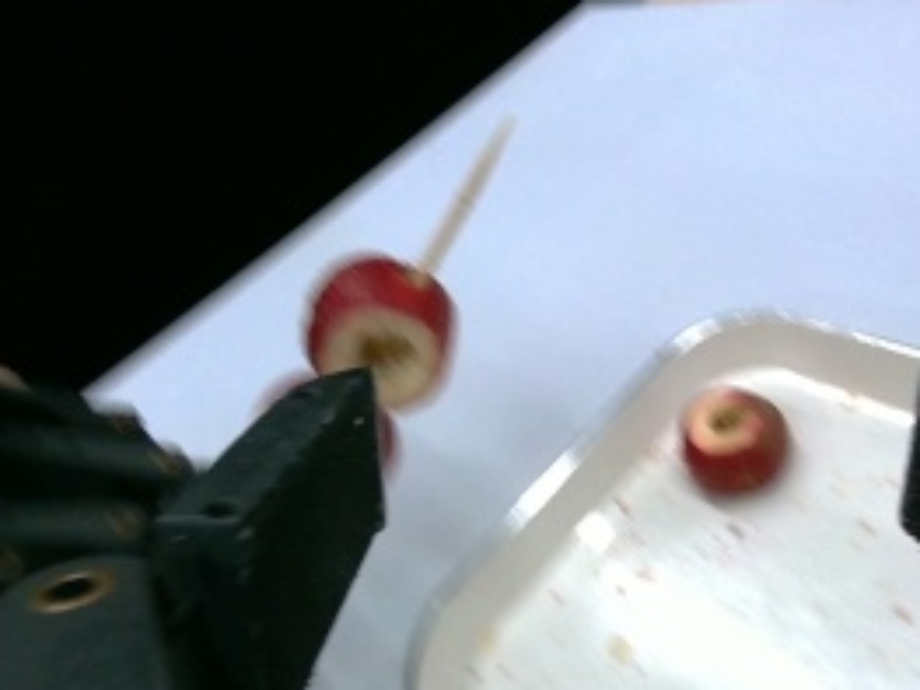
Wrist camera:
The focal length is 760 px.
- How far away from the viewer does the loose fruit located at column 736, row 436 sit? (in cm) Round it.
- It's about 20 cm away.
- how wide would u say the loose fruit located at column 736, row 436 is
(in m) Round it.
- About 0.03 m, judging by the image.
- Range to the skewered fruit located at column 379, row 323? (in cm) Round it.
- Close to 15 cm.
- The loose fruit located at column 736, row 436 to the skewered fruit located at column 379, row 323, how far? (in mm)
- Looks like 99 mm.
